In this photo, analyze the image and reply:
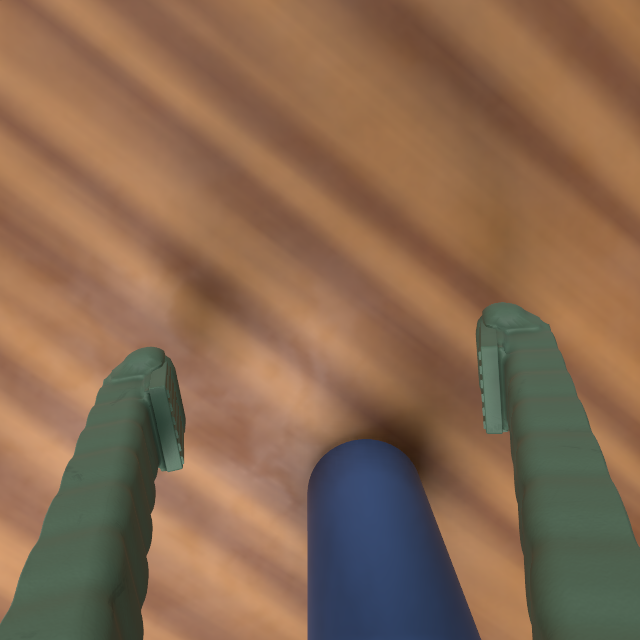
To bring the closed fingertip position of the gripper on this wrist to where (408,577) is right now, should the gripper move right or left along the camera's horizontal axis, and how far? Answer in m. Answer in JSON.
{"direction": "right", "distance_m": 0.027}

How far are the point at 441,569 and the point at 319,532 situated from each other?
0.180 feet

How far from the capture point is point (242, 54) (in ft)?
0.823

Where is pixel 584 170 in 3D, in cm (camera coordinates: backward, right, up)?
(-26.6, 12.5, 7.0)

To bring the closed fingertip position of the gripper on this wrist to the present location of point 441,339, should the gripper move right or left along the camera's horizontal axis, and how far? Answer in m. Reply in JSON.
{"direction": "right", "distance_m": 0.058}

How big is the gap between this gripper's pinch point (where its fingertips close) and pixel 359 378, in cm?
5.9

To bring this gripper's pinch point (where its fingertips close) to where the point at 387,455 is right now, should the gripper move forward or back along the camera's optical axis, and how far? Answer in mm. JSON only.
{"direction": "forward", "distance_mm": 45}

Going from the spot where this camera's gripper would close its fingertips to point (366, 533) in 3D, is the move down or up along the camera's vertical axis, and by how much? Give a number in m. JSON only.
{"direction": "down", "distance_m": 0.059}

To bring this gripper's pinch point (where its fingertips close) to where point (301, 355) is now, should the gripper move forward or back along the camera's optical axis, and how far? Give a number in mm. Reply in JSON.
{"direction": "forward", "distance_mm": 52}

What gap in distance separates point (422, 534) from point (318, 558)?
4.2cm

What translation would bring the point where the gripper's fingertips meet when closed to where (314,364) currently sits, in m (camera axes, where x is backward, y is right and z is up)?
(-0.053, -0.006, -0.001)

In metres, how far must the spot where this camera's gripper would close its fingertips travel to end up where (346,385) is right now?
0.058

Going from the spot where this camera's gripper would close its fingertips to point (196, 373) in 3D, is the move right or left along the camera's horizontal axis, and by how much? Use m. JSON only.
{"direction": "left", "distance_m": 0.065}

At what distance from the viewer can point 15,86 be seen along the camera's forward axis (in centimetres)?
25.2

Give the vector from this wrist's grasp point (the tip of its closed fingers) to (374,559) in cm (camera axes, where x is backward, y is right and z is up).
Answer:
(3.3, 1.6, -6.3)

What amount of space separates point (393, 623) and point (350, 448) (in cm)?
11.7

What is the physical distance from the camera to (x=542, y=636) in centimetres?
8.3

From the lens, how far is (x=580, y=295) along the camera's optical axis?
0.280 m

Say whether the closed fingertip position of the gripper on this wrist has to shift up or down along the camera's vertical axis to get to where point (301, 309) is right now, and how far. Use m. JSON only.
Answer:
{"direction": "up", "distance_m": 0.027}

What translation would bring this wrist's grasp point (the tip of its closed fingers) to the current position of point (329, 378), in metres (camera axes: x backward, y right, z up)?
(-0.055, 0.002, -0.008)
